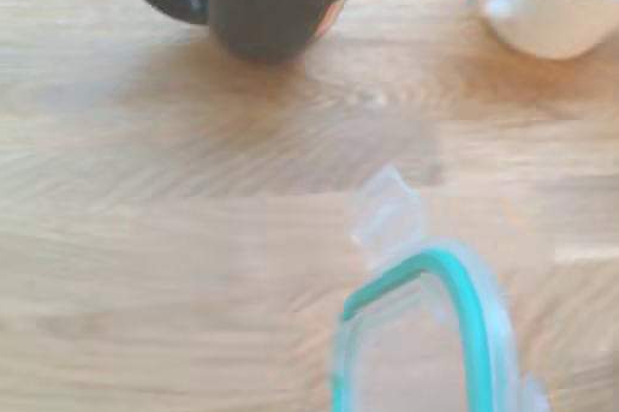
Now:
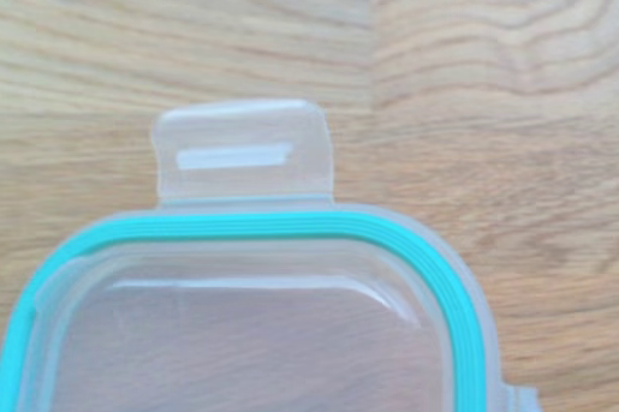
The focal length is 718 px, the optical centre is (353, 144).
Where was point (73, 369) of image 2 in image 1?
out of view
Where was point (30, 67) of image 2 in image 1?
[43, 406]
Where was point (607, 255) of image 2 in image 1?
out of view
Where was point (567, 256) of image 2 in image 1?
out of view
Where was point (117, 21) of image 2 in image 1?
[103, 359]
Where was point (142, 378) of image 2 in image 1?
out of view
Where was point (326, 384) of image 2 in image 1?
out of view
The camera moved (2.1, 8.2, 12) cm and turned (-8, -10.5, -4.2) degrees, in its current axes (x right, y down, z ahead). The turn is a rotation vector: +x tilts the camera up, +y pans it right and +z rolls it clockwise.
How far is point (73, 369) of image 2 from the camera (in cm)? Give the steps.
Same point in image 1: out of view, so can't triangulate
Depth by eye ≈ 20.1 cm
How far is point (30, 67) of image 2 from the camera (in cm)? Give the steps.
Same point in image 1: (43, 406)
Lens distortion: small
Corrected for the turn = (43, 406) rotated by (8, 10.5, 4.2) degrees = (185, 269)
Shift in y = 269 - 67 = 202 px
Pixels from centre = 269 - 144 = 125 px
Depth = (focal length × move down - pixels from centre × move ahead) / shift = (718 × 8.2 - 125 × 12) / 202 = (5887.6 - 1500) / 202 = 4387.6 / 202 = 21.7 cm
